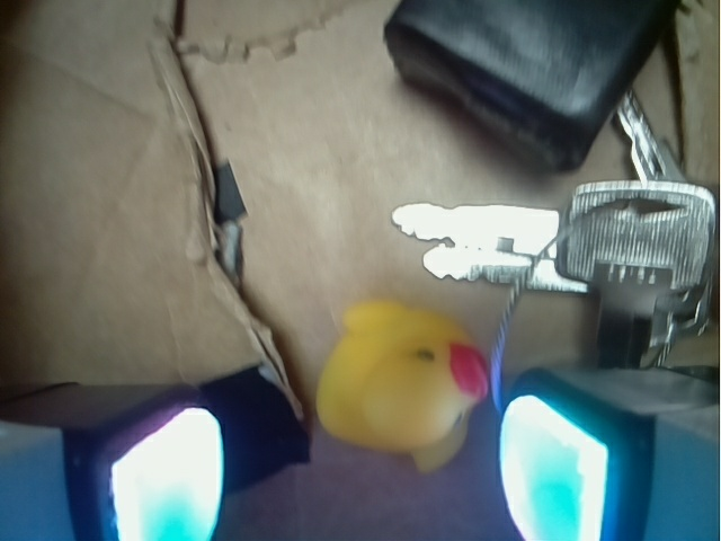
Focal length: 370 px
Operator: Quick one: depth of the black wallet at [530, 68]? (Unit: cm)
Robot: It's about 7.0 centimeters away.
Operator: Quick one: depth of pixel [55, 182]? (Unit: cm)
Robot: It's about 10.9 centimeters away.
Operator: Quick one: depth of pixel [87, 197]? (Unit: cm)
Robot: It's about 10.8 centimeters away.
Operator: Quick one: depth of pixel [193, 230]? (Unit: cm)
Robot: It's about 10.3 centimeters away.
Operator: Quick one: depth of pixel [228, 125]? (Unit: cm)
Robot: It's about 10.2 centimeters away.
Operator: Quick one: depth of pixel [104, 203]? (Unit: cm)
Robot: It's about 10.7 centimeters away.
